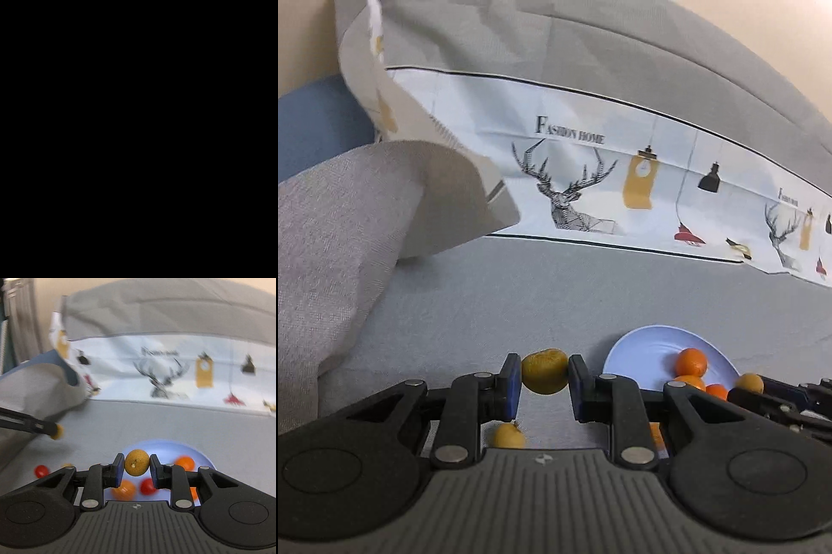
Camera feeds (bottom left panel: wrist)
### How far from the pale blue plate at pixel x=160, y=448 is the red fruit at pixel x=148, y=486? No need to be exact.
Around 9 cm.

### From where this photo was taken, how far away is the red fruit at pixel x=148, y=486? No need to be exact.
Around 23 cm.

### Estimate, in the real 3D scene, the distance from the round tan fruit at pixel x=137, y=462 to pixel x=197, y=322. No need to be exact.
Around 51 cm.

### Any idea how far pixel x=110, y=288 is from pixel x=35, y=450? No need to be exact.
Around 61 cm.

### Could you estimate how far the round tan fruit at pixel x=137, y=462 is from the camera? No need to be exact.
Around 12 cm.

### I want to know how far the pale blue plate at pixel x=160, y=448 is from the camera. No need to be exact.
Around 31 cm.

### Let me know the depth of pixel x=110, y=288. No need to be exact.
Around 46 cm.

